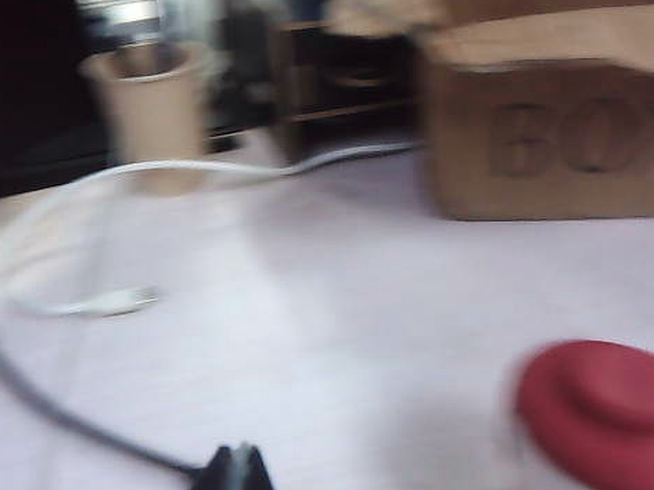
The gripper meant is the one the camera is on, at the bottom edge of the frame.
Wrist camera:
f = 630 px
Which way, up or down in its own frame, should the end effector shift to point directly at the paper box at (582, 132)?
down
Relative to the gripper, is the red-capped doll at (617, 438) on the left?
No
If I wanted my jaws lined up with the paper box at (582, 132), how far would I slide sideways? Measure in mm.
right 168
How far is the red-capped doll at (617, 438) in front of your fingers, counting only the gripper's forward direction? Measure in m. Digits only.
0.063
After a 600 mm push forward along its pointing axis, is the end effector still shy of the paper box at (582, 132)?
No
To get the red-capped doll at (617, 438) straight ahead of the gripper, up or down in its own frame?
down
